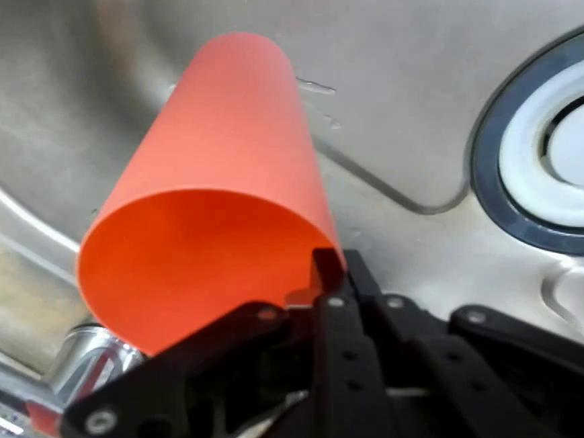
Can you tell how far the spot at pixel (491, 405) is from the camera?
About 8.6 cm.

Determine the distance from the spot at pixel (412, 144) to the spot at pixel (319, 30).
About 11.3 cm.

Please compute the straight-line distance between the spot at pixel (514, 282) and the spot at pixel (87, 97).
About 38.8 cm.

Work out how far the spot at pixel (87, 97) is from the camera's viewpoint.
About 33.6 cm.

I'd like the distance from the camera to the spot at pixel (319, 30).
About 34.7 cm.

What distance separates the spot at pixel (320, 132) from the camera?
About 39.2 cm.

Would you say the spot at pixel (514, 282) lies more than 20 cm from where the camera is? True or false?
True.

Distance of the spot at pixel (454, 171) from the lens?
About 40.3 cm.

